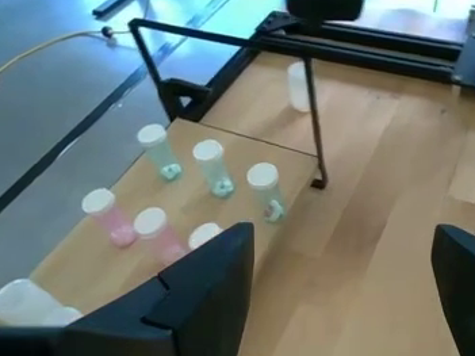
the pink bottle at (x=98, y=205) side relative to gripper (left/right) ... left
remaining gripper advance to the white ribbed cap at (x=152, y=134) (cm) ... 32.1
L/R of the white ribbed cap at (x=152, y=134) w.r.t. gripper ... left
